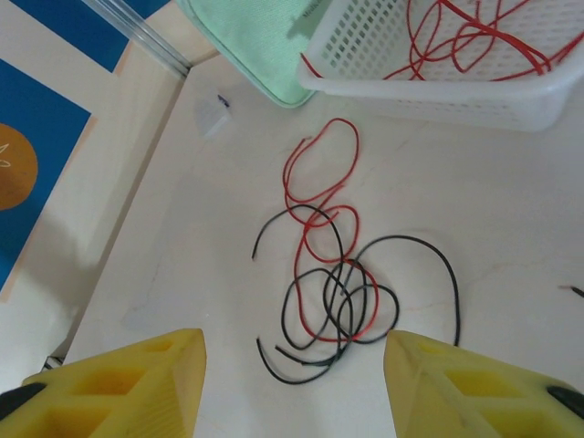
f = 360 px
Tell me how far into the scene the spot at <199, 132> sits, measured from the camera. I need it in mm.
687 mm
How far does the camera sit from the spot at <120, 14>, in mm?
791 mm
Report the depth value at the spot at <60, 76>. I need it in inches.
28.3 in
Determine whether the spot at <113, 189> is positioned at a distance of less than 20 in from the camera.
no
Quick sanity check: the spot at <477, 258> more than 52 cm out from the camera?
no
